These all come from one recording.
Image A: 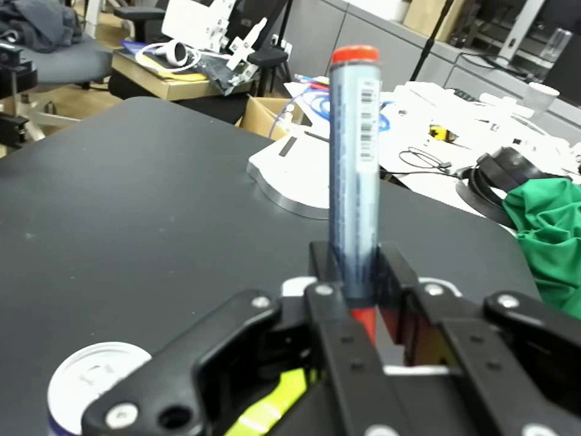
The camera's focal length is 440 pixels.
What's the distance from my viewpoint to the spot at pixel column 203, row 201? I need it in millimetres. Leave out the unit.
563

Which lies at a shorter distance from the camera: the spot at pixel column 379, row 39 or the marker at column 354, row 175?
marker at column 354, row 175

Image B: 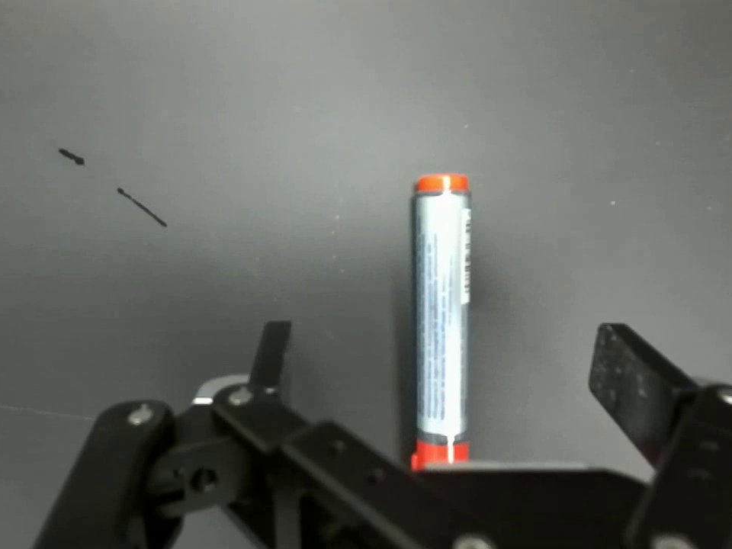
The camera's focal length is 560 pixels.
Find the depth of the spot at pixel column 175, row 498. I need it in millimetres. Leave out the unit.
110

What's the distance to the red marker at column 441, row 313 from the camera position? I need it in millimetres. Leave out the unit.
203

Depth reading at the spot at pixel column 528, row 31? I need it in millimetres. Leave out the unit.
209

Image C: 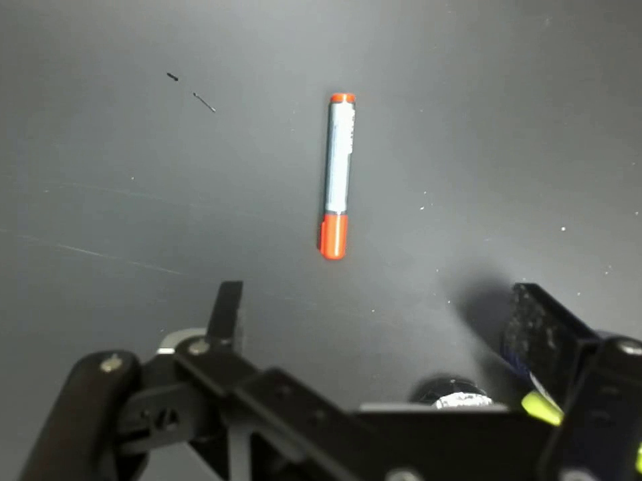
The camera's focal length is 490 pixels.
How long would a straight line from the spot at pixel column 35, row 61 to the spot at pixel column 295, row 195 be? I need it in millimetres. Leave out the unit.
231

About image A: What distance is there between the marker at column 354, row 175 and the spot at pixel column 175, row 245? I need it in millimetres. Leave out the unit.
351

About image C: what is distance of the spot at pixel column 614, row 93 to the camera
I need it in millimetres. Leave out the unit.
414

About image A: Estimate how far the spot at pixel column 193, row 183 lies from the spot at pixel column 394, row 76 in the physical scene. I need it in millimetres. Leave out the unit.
2137

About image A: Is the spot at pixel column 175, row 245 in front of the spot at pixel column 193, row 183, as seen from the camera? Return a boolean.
true

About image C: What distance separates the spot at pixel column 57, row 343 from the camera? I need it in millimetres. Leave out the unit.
416

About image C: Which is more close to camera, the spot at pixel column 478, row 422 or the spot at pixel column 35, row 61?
spot at pixel column 478, row 422

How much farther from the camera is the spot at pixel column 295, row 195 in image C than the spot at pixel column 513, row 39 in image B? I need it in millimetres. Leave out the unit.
200

